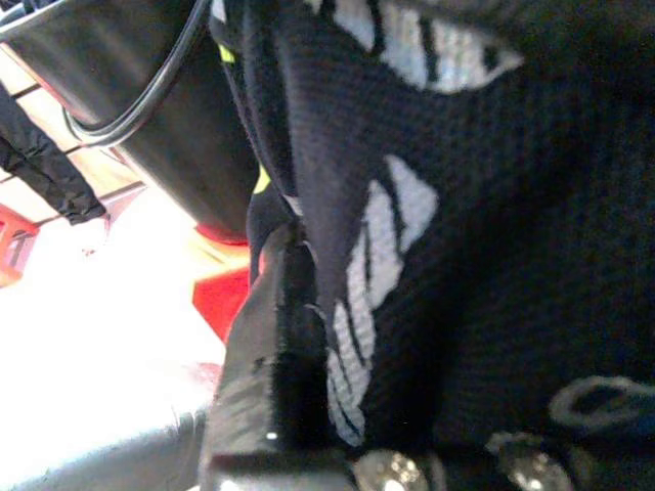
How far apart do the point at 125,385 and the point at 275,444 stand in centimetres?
23.3

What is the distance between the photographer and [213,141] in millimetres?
352

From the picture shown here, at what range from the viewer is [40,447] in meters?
0.199

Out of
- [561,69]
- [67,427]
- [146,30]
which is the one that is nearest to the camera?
[561,69]

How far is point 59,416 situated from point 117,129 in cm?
22.3

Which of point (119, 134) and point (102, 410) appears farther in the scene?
point (119, 134)

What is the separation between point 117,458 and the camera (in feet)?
0.723

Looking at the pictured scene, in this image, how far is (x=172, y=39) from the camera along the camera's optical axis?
0.989 ft

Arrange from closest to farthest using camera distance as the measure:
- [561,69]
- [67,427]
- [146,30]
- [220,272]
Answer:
[561,69]
[67,427]
[146,30]
[220,272]

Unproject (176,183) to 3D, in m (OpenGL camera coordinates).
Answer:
(-0.141, 0.055, -0.388)

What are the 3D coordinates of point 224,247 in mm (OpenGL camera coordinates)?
(-115, -6, -465)

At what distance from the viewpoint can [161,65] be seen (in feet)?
1.025

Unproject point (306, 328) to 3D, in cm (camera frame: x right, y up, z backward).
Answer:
(-0.3, -1.3, -6.2)

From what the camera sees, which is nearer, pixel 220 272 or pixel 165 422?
pixel 165 422

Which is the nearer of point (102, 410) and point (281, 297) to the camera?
point (281, 297)

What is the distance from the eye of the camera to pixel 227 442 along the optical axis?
0.208 ft

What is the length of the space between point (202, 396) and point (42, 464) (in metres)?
0.102

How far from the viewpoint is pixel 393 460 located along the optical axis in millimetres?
62

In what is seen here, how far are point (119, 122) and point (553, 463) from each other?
0.368 m

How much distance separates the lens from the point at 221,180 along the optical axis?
38.7 cm

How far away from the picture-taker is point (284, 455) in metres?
0.060

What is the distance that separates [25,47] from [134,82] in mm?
74
